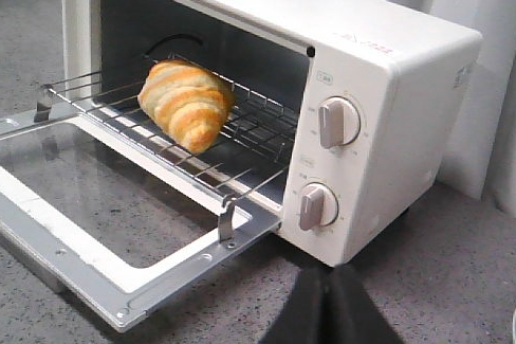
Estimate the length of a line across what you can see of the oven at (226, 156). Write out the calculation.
True size ≈ 40.0 cm
Edge pixels: (38, 93), (398, 214)
Size in pixels = √((398 − 38)² + (214 − 93)²) = 380 px
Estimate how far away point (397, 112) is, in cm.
39.3
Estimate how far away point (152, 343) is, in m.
0.37
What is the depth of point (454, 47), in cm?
45.2
